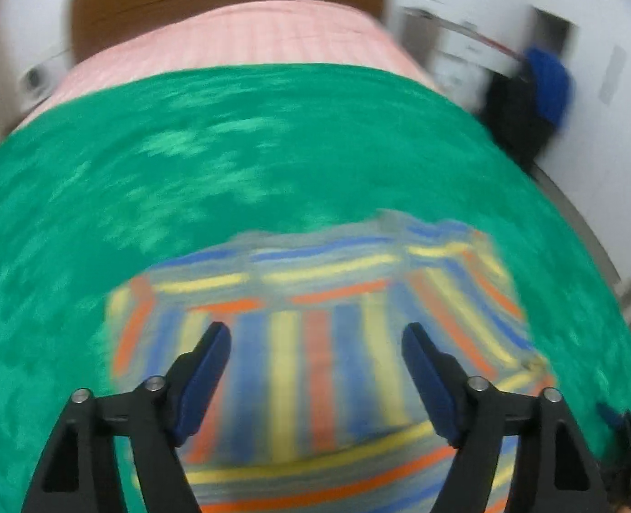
<question>If I'm looking through this camera, how far away is the spot at <262, 84>? No need to be exact.</question>
<answer>approx. 20in</answer>
<question>Distance of the spot at <117, 224> from the lens? No need to be exact.</question>
<answer>approx. 10in</answer>
<question>the spot at <421, 445> vs the spot at <377, 316>, which is further away</question>
<answer>the spot at <377, 316></answer>
